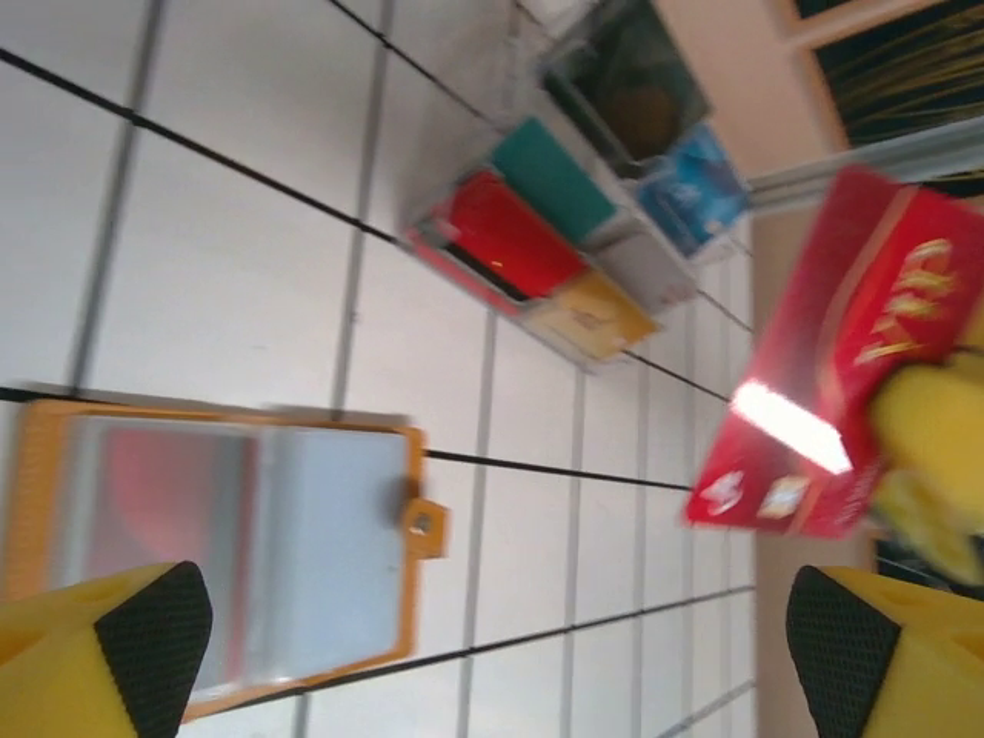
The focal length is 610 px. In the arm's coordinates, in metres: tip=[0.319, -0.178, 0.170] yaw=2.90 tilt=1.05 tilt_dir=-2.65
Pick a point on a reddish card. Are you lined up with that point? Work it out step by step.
Reddish card: pixel (171, 509)
Going straight down, the gripper lands at: (110, 532)
Offset right in the picture ≈ 0.017 m
Offset up in the picture ≈ 0.006 m
Picture right, in the arm's axes = (cos(yaw), sin(yaw)) = (cos(2.90), sin(2.90)) = (-0.971, 0.239)
Picture up, in the arm's axes = (-sin(yaw), cos(yaw)) = (-0.239, -0.971)
Move = offset right × picture right + offset up × picture up = 0.017 × (-0.971, 0.239) + 0.006 × (-0.239, -0.971) = (-0.018, -0.002) m
Goal = tip + move = (0.319, -0.178) + (-0.018, -0.002) = (0.301, -0.180) m
Distance to move = √((-0.018)² + (-0.002)²) = 0.018 m
Lined up (within 0.02 m)? 0.018 < 0.02, so yes
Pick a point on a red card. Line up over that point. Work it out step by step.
Red card: pixel (861, 354)
Going straight down, the gripper lands at: (110, 532)
Offset right in the picture ≈ 0.078 m
Offset up in the picture ≈ 0.045 m
Picture right, in the arm's axes = (cos(yaw), sin(yaw)) = (cos(2.90), sin(2.90)) = (-0.971, 0.239)
Picture up, in the arm's axes = (-sin(yaw), cos(yaw)) = (-0.239, -0.971)
Move = offset right × picture right + offset up × picture up = 0.078 × (-0.971, 0.239) + 0.045 × (-0.239, -0.971) = (-0.086, -0.025) m
Goal = tip + move = (0.319, -0.178) + (-0.086, -0.025) = (0.233, -0.203) m
Distance to move = √((-0.086)² + (-0.025)²) = 0.090 m
Lined up before moving (within 0.02 m)? 0.090 ≥ 0.02, so no
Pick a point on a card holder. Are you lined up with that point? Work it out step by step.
Card holder: pixel (217, 538)
Going straight down, the gripper lands at: (110, 532)
Offset right in the picture ≈ 0.034 m
Offset up in the picture ≈ -0.004 m
Picture right, in the arm's axes = (cos(yaw), sin(yaw)) = (cos(2.90), sin(2.90)) = (-0.971, 0.239)
Picture up, in the arm's axes = (-sin(yaw), cos(yaw)) = (-0.239, -0.971)
Move = offset right × picture right + offset up × picture up = 0.034 × (-0.971, 0.239) + (-0.004) × (-0.239, -0.971) = (-0.032, 0.012) m
Goal = tip + move = (0.319, -0.178) + (-0.032, 0.012) = (0.287, -0.166) m
Distance to move = √((-0.032)² + 0.012²) = 0.034 m
Lined up (within 0.02 m)? 0.034 ≥ 0.02, so no
